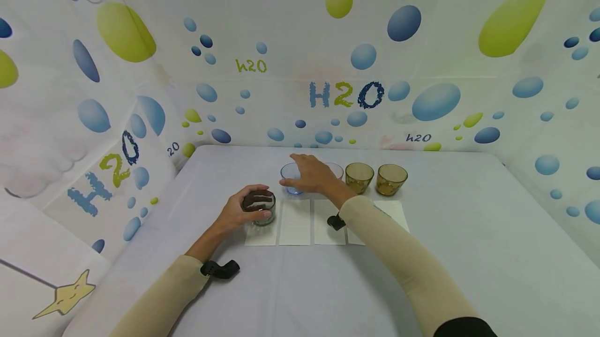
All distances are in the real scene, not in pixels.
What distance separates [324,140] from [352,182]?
239 millimetres

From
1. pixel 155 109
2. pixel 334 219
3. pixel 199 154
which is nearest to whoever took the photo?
pixel 334 219

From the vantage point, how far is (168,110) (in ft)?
2.236

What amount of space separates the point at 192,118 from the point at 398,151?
2.287ft

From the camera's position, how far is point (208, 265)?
0.430 m

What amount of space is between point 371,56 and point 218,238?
1.833 ft

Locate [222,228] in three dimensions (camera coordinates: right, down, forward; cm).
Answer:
(-16.7, 13.3, 44.7)

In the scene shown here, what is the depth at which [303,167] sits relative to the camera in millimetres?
519

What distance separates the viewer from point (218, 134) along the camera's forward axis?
0.764m

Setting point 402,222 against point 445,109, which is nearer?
point 402,222

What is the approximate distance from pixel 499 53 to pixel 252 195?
0.672 m

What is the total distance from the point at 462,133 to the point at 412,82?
11.52 inches

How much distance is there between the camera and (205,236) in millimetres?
438

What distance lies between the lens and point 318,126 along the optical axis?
0.707 metres

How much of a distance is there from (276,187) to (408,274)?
40.8cm

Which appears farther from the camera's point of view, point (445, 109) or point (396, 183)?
point (445, 109)

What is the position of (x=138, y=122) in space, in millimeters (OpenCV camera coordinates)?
(-391, -116, 520)

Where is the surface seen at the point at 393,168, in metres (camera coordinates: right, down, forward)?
(0.236, 0.001, 0.610)

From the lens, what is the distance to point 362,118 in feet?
2.211

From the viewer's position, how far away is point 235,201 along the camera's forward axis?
0.484 m

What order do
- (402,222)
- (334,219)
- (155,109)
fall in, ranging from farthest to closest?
1. (155,109)
2. (402,222)
3. (334,219)

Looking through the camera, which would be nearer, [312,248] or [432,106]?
[312,248]

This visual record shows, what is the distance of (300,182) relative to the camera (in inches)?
19.88
